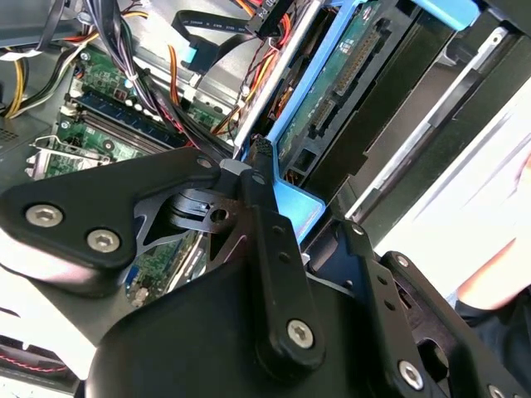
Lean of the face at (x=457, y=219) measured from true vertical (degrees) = 90
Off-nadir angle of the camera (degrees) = 29
